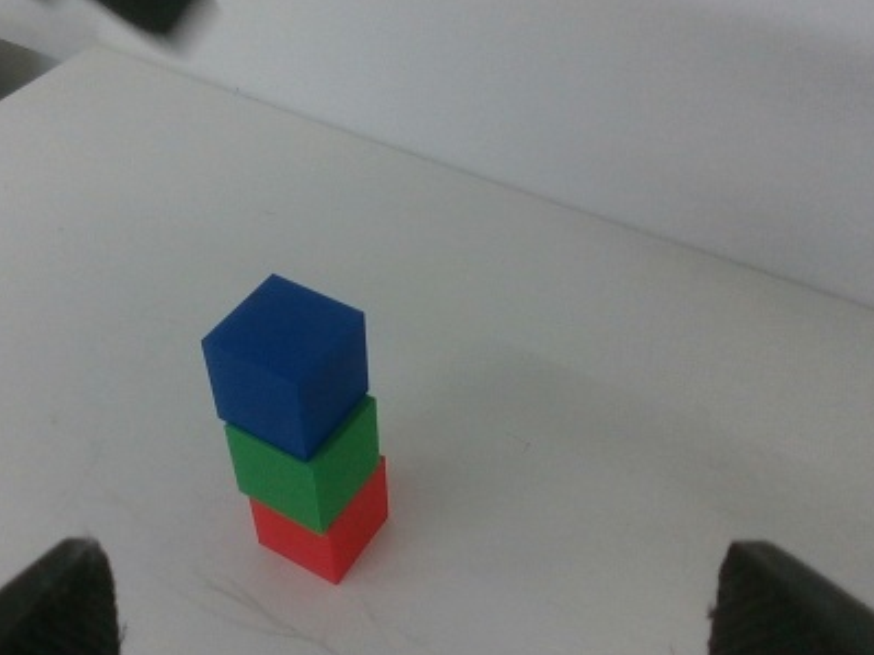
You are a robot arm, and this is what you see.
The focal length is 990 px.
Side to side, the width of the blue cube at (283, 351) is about 7.1 cm.
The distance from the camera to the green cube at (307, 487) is 43.9 cm.
